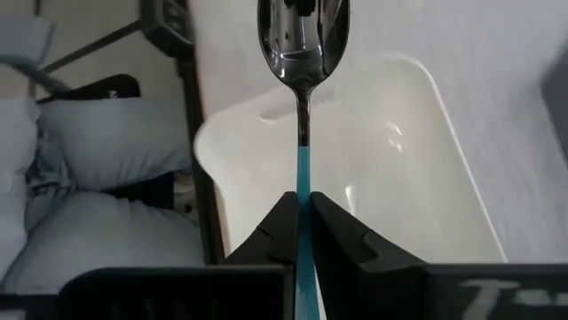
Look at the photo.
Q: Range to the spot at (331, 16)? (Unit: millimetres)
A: 98 millimetres
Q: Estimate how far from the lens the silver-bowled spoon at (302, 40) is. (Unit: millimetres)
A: 99 millimetres
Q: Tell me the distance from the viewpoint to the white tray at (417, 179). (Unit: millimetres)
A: 208 millimetres
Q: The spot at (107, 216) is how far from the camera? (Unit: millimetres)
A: 471 millimetres
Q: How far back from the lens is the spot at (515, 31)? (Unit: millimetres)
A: 207 millimetres
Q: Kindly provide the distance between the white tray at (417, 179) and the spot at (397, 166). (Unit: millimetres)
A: 17 millimetres
